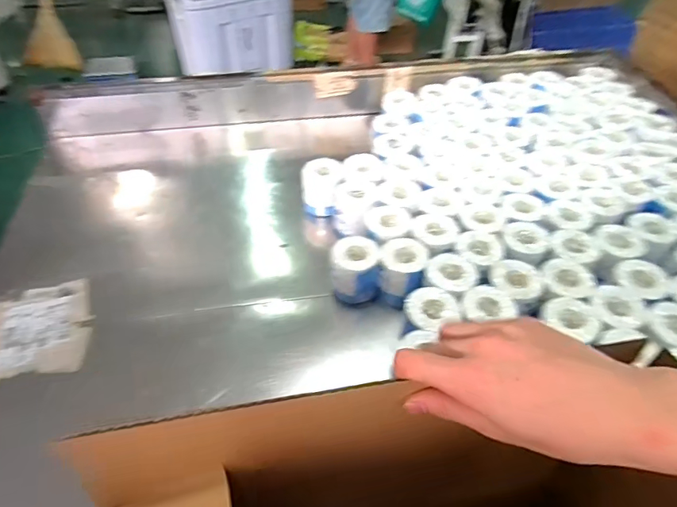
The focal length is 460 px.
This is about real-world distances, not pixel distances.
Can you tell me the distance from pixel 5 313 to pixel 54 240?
0.371 meters

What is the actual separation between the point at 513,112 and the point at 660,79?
0.463 m

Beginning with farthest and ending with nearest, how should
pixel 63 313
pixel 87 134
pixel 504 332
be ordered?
pixel 87 134, pixel 63 313, pixel 504 332

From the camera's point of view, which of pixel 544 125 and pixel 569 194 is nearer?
pixel 569 194

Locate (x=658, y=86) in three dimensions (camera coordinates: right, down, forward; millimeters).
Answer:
(889, -466, 1313)

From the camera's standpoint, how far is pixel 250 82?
137.7 cm

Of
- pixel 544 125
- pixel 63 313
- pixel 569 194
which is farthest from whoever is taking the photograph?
pixel 544 125

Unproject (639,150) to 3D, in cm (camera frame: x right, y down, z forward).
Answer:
(75.3, -25.8, 117.8)

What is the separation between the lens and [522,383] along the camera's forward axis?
10.19 inches

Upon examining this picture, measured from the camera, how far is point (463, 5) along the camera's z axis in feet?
7.420

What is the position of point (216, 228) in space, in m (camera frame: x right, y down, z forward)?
(-0.418, -0.084, 1.567)

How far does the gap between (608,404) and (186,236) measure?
1452mm

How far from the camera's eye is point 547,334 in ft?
0.919

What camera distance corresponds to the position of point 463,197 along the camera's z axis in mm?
1051

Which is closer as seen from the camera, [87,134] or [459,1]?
[87,134]

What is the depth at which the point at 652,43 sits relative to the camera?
1.360 m

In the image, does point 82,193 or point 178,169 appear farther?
point 178,169

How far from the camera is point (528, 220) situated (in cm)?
99.4

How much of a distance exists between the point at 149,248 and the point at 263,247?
14.78 inches

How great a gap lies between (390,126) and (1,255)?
1063 millimetres

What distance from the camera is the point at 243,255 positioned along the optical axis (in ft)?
5.298

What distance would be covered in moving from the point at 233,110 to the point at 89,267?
634mm

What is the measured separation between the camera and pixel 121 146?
1.439 meters
